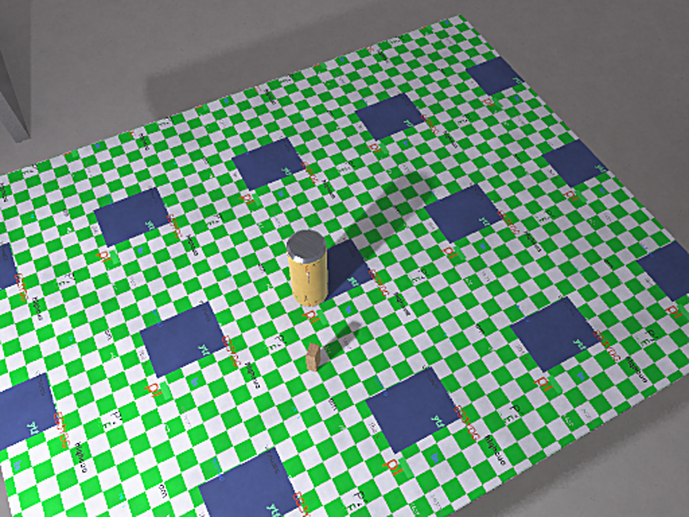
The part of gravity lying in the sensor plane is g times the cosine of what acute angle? 59°.
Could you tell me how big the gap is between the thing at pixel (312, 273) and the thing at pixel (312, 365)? 3.1 inches.
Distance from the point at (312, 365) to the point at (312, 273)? 5.0 inches.
